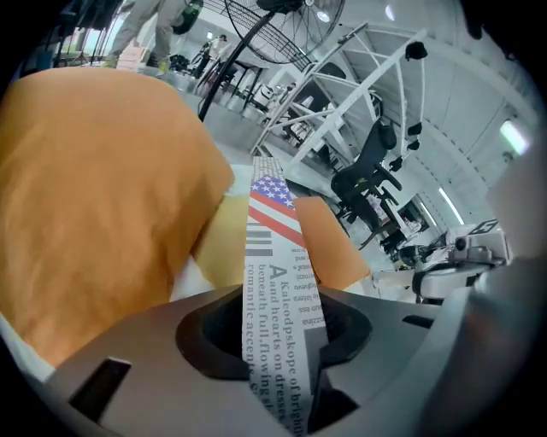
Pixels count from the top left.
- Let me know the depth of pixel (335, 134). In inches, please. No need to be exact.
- About 31 in.
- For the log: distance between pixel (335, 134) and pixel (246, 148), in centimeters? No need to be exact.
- About 89 cm.
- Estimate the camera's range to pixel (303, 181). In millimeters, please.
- About 1162 mm.
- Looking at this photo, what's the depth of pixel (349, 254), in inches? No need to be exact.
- About 14 in.
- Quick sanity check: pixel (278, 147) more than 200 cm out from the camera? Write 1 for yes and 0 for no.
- 0
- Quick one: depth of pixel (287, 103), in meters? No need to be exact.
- About 0.96 m.
